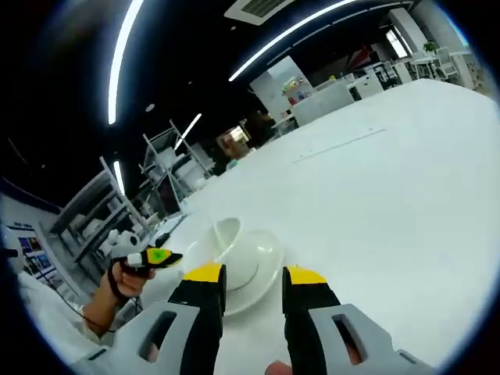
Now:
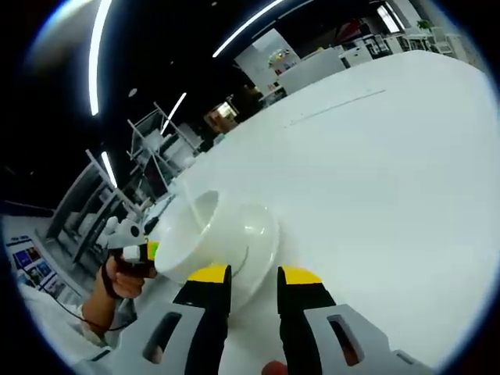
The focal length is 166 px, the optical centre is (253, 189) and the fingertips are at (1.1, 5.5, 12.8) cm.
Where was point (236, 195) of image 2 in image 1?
[246, 221]
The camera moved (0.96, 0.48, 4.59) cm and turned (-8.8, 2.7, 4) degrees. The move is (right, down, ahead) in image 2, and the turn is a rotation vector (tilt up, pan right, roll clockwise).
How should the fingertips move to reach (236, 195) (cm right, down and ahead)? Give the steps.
Same point in image 1: (246, 221)
Lens distortion: small
With the camera's turn undone = (246, 221) rotated by (8.8, -2.7, -4) degrees = (240, 196)
Disparity in x = 240 - 236 = 4 px, too small to triangulate
Depth by eye ~ 30.2 cm
Right of the camera ~ -3.2 cm
Down from the camera ~ 1.2 cm
Offset = (right, down, depth) - fingertips = (-3.2, 1.2, 30.2) - (1.1, 5.5, 12.8) = (-4.3, -4.3, 17.4) cm
Between the fingers? no
